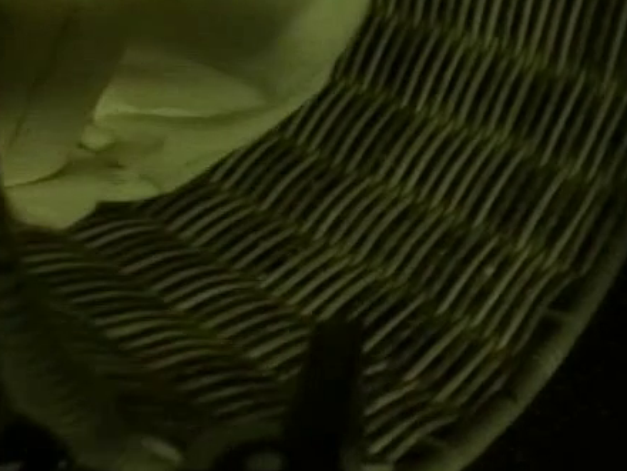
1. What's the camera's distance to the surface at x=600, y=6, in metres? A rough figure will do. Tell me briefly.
Seen from the camera, the surface at x=600, y=6 lies at a depth of 0.32 metres.
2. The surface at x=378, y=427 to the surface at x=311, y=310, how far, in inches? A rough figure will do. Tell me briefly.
The straight-line distance between the surface at x=378, y=427 and the surface at x=311, y=310 is 2 inches.
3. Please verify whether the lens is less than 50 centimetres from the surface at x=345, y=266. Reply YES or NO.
YES.
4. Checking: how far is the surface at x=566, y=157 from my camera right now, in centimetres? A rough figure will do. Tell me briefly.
The distance from the camera to the surface at x=566, y=157 is 32 centimetres.
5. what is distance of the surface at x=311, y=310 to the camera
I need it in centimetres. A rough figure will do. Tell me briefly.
The z-distance from the camera to the surface at x=311, y=310 is 30 centimetres.
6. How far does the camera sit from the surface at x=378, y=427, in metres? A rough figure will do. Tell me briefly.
The surface at x=378, y=427 sits 0.26 metres from the camera.
